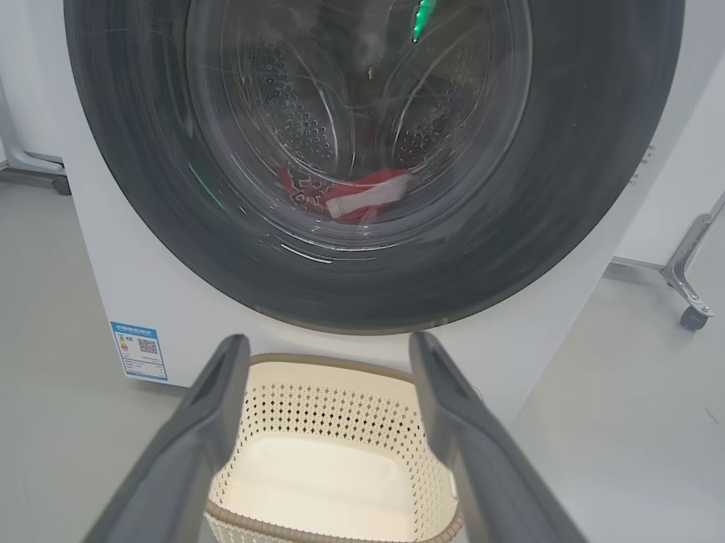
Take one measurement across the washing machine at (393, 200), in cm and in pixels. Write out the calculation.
Real span ≈ 48.6 cm
Endpoints: (74, 200), (639, 200)
Span in the image = 639 − 74 = 565 px
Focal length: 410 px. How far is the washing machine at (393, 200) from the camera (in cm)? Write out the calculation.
Distance = focal length × real span ÷ span in the image = 410 × 48.6 ÷ 565 = 35.3 cm
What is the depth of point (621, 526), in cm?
46.7
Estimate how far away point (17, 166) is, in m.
0.867
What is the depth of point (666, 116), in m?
0.283
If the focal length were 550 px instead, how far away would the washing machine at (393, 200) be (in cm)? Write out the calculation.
Distance = focal length × real span ÷ span in the image = 550 × 48.6 ÷ 565 = 47.3 cm
